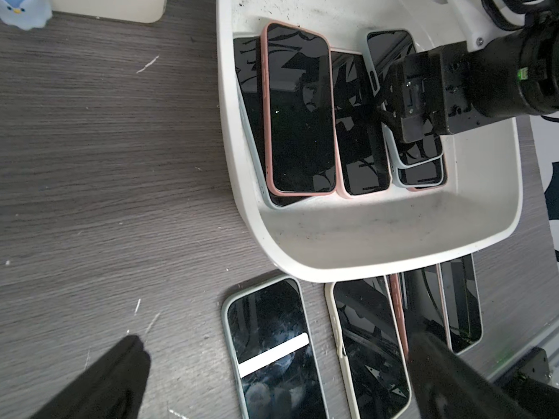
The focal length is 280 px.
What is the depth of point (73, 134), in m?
0.195
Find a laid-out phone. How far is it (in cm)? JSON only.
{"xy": [283, 405], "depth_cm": 23.9}
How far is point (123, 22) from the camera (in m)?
0.217
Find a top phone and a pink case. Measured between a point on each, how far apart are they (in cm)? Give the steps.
Top phone: pixel (297, 62), depth ≈ 26.3 cm
Pink case: pixel (263, 37), depth ≈ 24.9 cm
Offset across the image ≈ 3.4 cm
Depth offset = 26.3 - 24.9 = 1.4 cm
Total distance = √(offset across the image² + depth offset²) = √(3.4² + 1.4²) = 3.7 cm
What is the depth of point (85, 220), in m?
0.193
